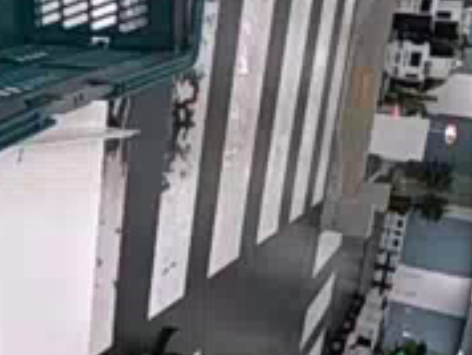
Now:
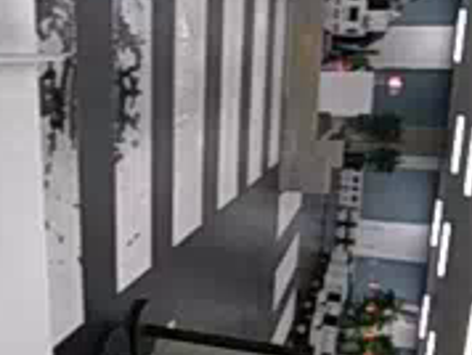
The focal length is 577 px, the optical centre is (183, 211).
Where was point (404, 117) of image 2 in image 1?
[456, 166]
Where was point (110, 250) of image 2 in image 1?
[146, 276]
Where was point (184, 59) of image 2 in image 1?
[240, 94]
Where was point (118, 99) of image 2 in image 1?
[171, 130]
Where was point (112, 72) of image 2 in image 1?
[169, 104]
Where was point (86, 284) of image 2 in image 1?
[118, 307]
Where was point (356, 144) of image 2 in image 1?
[404, 188]
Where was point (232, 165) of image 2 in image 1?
[275, 200]
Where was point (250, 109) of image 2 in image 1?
[300, 147]
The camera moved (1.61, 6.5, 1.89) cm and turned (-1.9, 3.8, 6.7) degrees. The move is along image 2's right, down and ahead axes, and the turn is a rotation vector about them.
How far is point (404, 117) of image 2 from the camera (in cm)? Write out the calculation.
Match in image 1: (456, 166)
Lens distortion: small
Corrected for the turn = (456, 166) rotated by (1.9, -3.8, -6.7) degrees = (404, 120)
Shift in y = 120 - 117 = 3 px, too small to triangulate
Estimated depth ≈ 1286.0 cm
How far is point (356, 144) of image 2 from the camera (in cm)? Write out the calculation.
Match in image 1: (404, 188)
Lens distortion: small
Corrected for the turn = (404, 188) rotated by (1.9, -3.8, -6.7) degrees = (357, 147)
Shift in y = 147 - 144 = 3 px, too small to triangulate
Estimated depth ≈ 1326.7 cm
